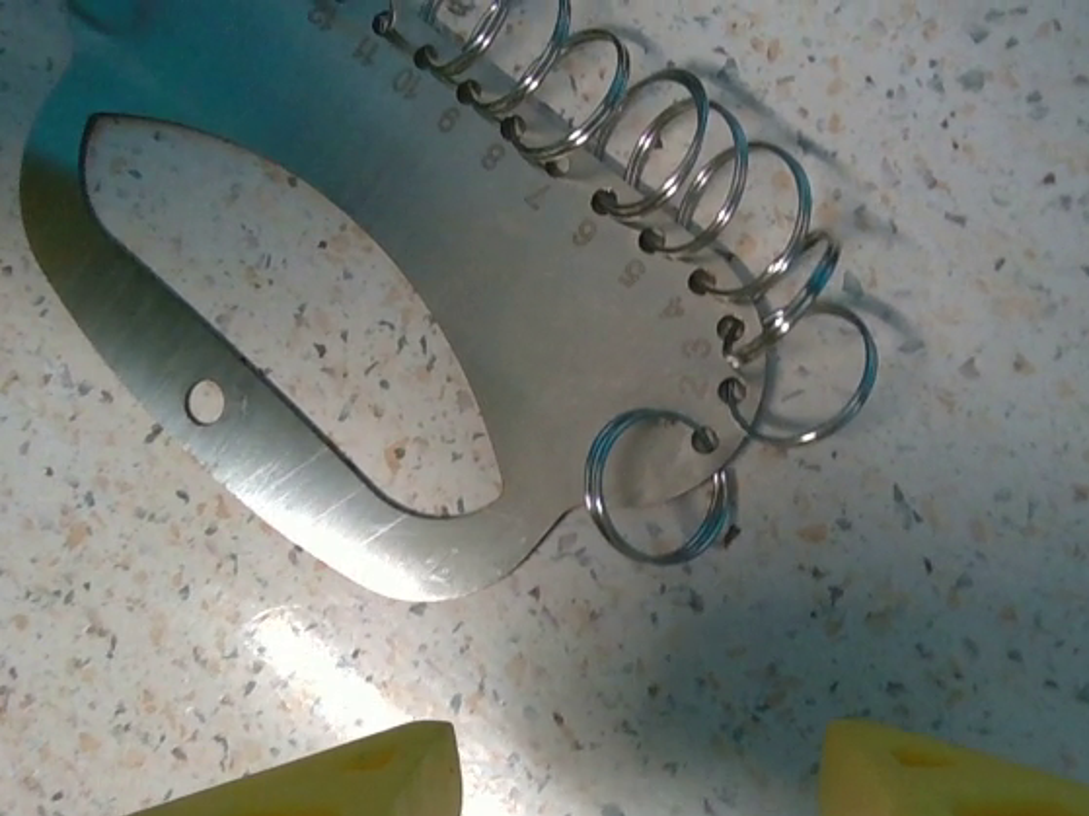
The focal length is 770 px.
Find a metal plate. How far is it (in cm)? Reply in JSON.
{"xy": [565, 339], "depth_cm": 12.3}
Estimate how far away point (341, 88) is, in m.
0.130
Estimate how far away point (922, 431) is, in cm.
11.3
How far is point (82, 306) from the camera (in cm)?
13.8
